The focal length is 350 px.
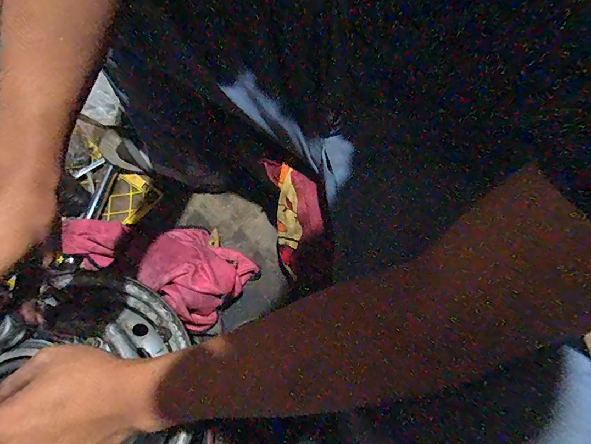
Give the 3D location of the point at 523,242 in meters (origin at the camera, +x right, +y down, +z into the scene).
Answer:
(0.186, 0.016, 0.282)

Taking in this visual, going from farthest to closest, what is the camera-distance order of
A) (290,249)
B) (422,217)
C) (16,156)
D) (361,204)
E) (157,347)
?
(290,249) > (157,347) > (361,204) > (422,217) > (16,156)

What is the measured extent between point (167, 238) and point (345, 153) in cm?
40.9

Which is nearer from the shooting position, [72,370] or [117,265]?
[72,370]

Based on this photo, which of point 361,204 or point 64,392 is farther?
point 361,204

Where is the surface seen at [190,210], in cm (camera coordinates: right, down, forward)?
(-22.2, -2.5, 73.6)

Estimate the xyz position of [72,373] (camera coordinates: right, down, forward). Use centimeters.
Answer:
(-17.4, 11.8, 26.9)

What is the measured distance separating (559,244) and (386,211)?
0.169 metres

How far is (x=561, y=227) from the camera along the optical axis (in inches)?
10.32

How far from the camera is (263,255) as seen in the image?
0.706m

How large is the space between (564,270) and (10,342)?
44.7 cm

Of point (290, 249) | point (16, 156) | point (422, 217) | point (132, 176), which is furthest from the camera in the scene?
point (132, 176)

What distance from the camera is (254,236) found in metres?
0.721

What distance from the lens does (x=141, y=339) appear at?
19.97 inches

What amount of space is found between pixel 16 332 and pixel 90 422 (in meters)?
0.116

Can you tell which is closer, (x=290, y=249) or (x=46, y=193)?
(x=46, y=193)

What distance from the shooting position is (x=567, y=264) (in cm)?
24.4

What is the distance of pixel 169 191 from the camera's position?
75.5cm

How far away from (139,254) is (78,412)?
40.8cm

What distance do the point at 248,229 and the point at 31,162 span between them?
17.75 inches

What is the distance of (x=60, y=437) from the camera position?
0.252 meters

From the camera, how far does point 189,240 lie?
665 millimetres

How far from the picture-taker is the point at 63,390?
0.859ft
